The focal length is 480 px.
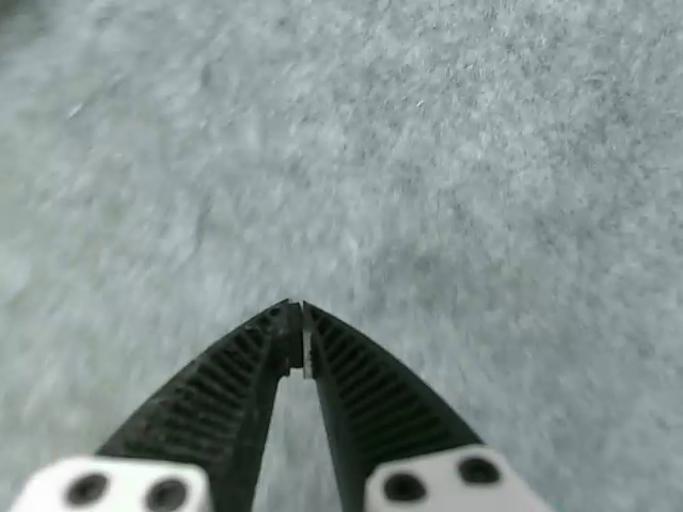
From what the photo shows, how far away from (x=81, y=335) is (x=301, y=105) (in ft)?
0.355

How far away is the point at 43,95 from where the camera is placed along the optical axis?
5.97 inches

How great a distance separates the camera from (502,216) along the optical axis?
18.2 cm

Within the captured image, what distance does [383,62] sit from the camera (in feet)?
0.543

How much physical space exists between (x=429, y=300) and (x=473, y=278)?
19mm

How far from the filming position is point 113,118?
0.154 m

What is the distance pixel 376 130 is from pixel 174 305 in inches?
3.65

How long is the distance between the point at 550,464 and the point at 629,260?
92 millimetres

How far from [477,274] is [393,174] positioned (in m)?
0.051

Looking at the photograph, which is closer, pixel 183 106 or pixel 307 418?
pixel 183 106

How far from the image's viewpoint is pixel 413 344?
0.186 meters

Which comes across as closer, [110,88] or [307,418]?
[110,88]

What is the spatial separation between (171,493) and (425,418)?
45mm

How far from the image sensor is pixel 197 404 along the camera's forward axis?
9.2 centimetres

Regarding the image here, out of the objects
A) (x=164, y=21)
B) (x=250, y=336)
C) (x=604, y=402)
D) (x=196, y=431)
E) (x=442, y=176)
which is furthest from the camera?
(x=604, y=402)

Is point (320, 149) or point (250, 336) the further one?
point (320, 149)

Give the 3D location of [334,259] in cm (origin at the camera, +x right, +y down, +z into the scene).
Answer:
(0.0, 0.4, 17.5)

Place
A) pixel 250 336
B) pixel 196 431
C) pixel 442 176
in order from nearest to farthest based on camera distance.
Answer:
pixel 196 431
pixel 250 336
pixel 442 176

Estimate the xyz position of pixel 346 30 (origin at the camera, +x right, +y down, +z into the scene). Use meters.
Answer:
(0.004, -0.073, 0.161)

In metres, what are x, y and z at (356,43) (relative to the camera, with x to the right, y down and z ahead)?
(0.007, -0.069, 0.163)

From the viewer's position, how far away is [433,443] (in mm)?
84

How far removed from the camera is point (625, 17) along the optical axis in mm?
174

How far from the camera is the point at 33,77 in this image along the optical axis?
150 mm
